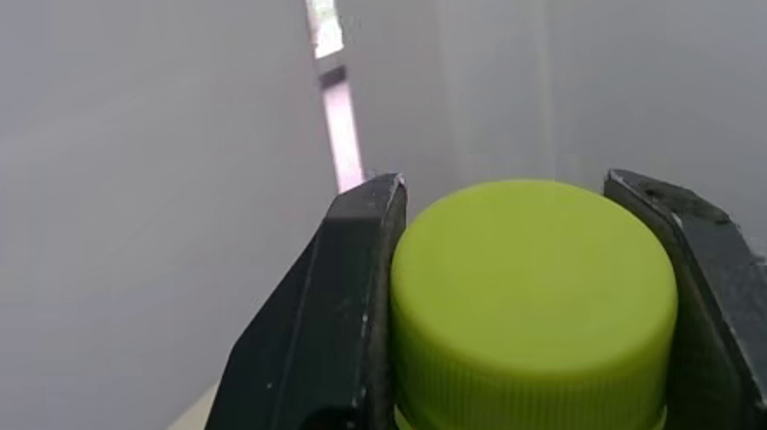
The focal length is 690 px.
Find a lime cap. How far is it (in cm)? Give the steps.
Position in the image: (531, 300)
Opposite edges: (393, 339), (670, 339)
Apparent span = 670 - 393 = 277 px
True span ≈ 2.8 cm
Distance = focal length * true span / apparent span = 690 * 2.8 / 277 = 7.0 cm
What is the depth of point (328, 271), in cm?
7.3
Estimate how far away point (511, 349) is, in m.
0.065
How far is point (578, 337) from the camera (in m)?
0.066
